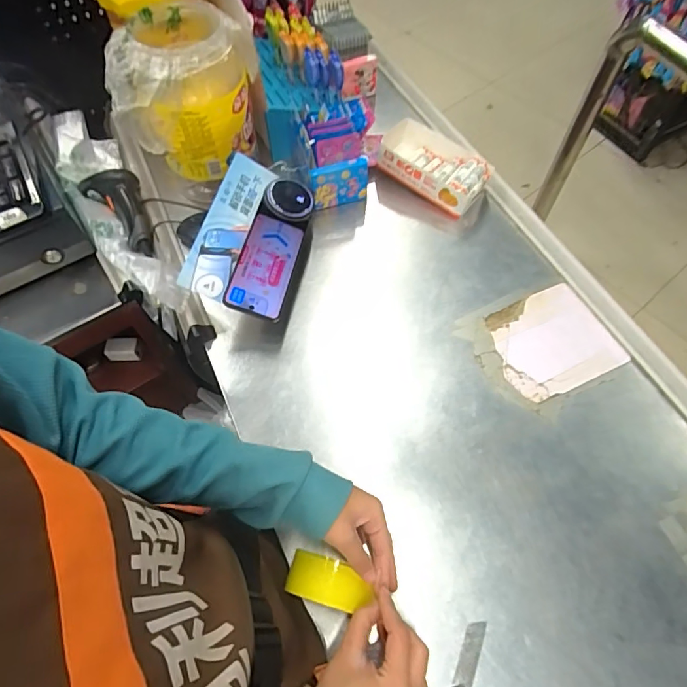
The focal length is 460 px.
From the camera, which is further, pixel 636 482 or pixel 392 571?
pixel 636 482

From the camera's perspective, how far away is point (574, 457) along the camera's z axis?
54.4 cm

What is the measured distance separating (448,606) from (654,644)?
20.2cm

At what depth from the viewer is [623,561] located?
48.8 centimetres

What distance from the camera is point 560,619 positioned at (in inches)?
18.38

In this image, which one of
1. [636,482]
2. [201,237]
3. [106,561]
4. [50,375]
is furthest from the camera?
[201,237]

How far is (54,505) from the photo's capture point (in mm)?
227

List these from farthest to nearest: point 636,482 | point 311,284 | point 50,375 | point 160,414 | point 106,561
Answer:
point 311,284
point 636,482
point 160,414
point 50,375
point 106,561

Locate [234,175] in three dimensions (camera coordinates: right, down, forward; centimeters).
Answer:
(-15.4, -23.8, 65.5)

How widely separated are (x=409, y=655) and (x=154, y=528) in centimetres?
22.7

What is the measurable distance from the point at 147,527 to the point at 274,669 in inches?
6.86

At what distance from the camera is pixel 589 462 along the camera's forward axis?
1.773 ft

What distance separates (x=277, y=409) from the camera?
1.917ft

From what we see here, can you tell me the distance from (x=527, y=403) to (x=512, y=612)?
0.232 m

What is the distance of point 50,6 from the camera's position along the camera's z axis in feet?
2.878

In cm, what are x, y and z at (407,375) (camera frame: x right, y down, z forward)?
(8.3, 4.2, 59.8)

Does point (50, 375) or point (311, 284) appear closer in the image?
point (50, 375)

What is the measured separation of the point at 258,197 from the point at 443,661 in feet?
1.991

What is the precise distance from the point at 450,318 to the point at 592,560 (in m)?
0.325

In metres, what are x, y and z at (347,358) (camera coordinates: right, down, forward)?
(0.005, 0.020, 0.610)

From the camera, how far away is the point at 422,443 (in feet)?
1.809

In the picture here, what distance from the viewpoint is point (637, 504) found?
1.691ft

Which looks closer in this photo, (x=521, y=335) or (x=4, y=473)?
(x=4, y=473)
